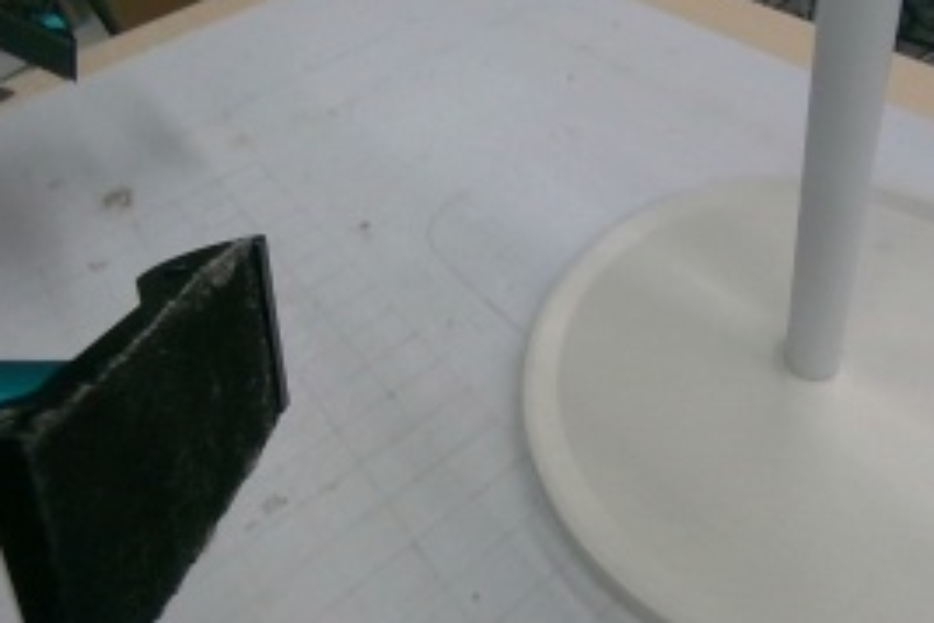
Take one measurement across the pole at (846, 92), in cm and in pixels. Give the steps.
Actual span ≈ 1.8 cm
Endpoints: (811, 87), (884, 99)
Span in pixels = √((884 - 811)² + (99 - 87)²) = 74 px
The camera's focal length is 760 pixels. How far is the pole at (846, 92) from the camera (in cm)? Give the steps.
Depth = focal length × actual span / span in pixels = 760 × 1.8 / 74 = 18.5 cm
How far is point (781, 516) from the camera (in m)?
0.23
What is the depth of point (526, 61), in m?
0.47
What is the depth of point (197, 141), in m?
0.45
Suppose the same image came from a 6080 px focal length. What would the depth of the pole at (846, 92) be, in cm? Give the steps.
Depth = focal length × actual span / span in pixels = 6080 × 1.8 / 74 = 147.9 cm
